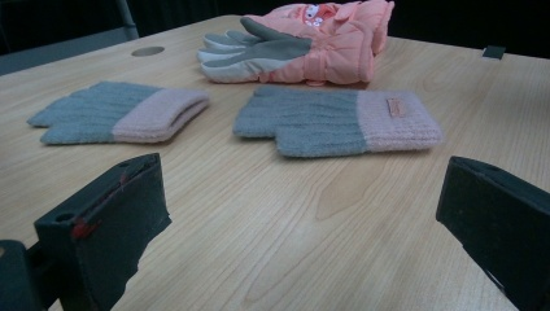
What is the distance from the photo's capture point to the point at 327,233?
15.4cm

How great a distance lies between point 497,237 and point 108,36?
5.775 ft

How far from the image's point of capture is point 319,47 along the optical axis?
0.30 meters

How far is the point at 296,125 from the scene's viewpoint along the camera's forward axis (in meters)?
0.22

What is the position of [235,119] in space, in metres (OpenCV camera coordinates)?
(-0.036, -0.033, 0.257)

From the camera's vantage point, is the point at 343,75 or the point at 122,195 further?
the point at 343,75

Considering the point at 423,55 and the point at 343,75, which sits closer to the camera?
the point at 343,75

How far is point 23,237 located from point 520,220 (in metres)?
0.23

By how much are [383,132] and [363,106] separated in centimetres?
4.2

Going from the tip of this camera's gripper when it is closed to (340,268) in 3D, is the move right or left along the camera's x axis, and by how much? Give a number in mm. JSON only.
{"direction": "right", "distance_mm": 22}

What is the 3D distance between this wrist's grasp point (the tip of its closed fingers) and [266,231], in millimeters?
63

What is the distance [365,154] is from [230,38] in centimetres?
24.6

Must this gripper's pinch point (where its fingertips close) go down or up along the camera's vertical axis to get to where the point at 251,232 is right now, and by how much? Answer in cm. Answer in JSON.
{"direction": "down", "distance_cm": 4.1}

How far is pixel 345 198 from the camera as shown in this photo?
17.5 centimetres

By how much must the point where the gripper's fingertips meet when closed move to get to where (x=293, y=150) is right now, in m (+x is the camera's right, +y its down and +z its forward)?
(0.003, -0.005, 0.089)

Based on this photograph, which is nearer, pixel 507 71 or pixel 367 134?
pixel 367 134

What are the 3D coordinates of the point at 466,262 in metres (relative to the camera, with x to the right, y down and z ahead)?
(0.094, 0.053, 0.138)

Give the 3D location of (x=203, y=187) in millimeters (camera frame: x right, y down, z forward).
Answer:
(-48, 21, 188)

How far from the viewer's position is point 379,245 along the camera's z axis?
0.15 meters

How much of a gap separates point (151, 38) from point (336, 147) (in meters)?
0.45

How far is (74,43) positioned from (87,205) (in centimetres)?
168.4

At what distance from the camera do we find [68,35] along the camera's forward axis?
1.45 metres

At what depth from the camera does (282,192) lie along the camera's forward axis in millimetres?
181

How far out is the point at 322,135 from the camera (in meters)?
0.21

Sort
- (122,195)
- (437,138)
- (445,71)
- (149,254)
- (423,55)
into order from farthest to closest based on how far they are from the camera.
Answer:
1. (423,55)
2. (445,71)
3. (437,138)
4. (149,254)
5. (122,195)

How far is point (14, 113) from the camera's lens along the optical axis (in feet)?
0.95

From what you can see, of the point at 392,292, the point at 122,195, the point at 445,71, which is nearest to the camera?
the point at 122,195
